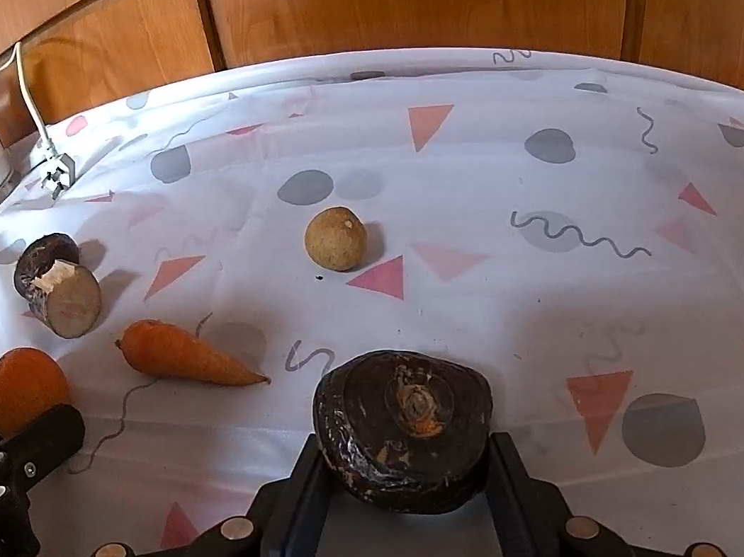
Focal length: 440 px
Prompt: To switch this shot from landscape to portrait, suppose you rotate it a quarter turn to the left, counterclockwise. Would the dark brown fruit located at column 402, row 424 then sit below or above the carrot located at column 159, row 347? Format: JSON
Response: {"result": "above"}

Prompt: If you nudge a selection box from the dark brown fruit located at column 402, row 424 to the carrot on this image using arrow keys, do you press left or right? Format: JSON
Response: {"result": "left"}

